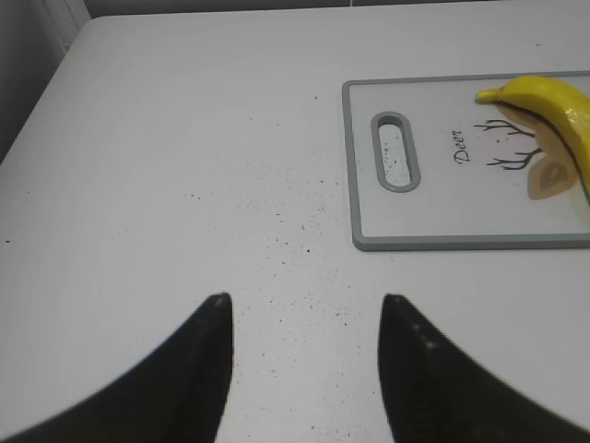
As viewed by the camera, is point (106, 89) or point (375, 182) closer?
point (375, 182)

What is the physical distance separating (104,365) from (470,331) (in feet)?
0.88

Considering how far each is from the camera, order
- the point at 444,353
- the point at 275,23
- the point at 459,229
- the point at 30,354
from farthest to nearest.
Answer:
the point at 275,23
the point at 459,229
the point at 30,354
the point at 444,353

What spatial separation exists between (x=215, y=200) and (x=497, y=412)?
0.38m

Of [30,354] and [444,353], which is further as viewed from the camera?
[30,354]

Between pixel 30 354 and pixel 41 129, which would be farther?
pixel 41 129

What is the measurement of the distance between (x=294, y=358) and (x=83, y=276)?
195 mm

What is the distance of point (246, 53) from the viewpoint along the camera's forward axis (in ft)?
1.95

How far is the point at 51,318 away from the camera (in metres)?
0.36

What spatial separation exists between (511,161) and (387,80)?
0.17 metres

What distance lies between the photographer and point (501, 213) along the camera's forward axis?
1.317 ft

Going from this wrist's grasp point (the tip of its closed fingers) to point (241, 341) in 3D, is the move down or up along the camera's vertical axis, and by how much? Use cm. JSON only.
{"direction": "down", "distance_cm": 6.8}

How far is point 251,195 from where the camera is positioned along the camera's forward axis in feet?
1.43

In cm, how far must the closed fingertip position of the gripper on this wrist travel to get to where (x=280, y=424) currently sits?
21.3

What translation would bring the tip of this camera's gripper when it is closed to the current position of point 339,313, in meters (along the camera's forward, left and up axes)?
(0.231, -0.030, -0.049)

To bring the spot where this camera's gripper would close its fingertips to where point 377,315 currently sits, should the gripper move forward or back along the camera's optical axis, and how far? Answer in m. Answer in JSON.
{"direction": "forward", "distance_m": 0.228}

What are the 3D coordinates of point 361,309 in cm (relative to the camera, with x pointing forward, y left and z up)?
(35.1, -5.0, -7.9)

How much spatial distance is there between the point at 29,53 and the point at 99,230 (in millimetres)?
327

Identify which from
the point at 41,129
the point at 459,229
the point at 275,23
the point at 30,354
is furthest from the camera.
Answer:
the point at 275,23

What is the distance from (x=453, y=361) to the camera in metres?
0.09

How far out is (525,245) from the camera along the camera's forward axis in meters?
0.38

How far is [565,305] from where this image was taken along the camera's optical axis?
0.34m

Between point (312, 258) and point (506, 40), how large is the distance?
407 millimetres

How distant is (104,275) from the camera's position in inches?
15.19

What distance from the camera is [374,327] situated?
1.121 feet

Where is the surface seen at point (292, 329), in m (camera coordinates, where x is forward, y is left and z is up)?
(0.344, 0.004, -0.092)

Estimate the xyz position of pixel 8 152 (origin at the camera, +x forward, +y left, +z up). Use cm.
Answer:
(49.8, 31.6, 6.1)
